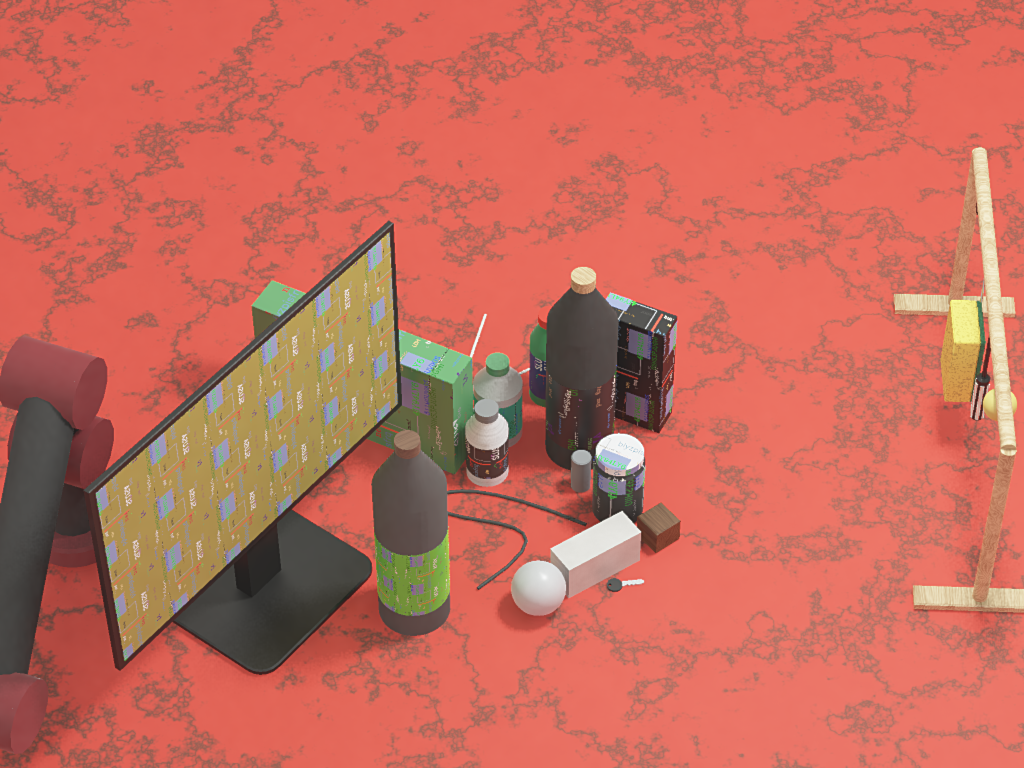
How far is the bottle at (580, 370) from me, looking through this camera? Tell me briefly. Roughly 3.45 metres from the viewpoint.
How far is the block at (597, 553) from me, looking through this camera? Tell me briefly. Roughly 3.43 metres from the viewpoint.
How far is the ball at (538, 588) from me, looking through this camera? Tell me briefly. Roughly 3.39 metres from the viewpoint.
How far is the box at (644, 363) from me, looking through this camera? Tell me briefly. Roughly 3.55 metres from the viewpoint.
How far is the point at (732, 705) from me, looking through this camera? Tell me briefly. Roughly 3.35 metres from the viewpoint.
